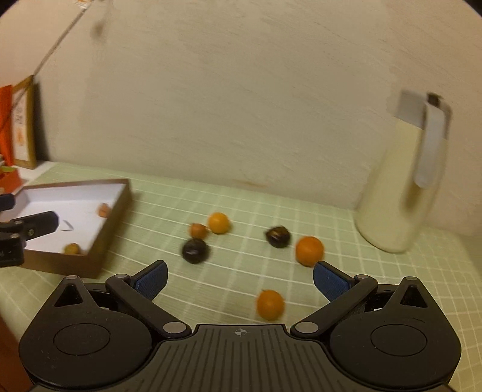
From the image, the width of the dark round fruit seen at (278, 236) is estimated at 0.04 m.
